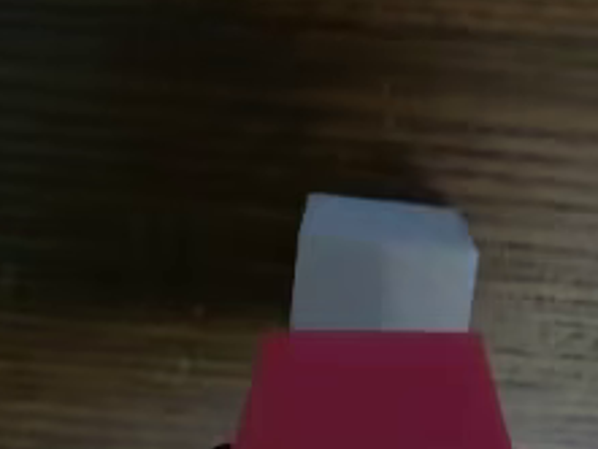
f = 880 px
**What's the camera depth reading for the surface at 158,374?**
160 millimetres

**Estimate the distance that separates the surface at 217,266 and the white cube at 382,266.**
36 millimetres

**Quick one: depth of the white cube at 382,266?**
129 millimetres

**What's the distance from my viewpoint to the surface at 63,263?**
156 millimetres

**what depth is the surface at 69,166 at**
152 millimetres

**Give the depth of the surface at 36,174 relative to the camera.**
152 millimetres

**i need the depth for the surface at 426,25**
143 millimetres

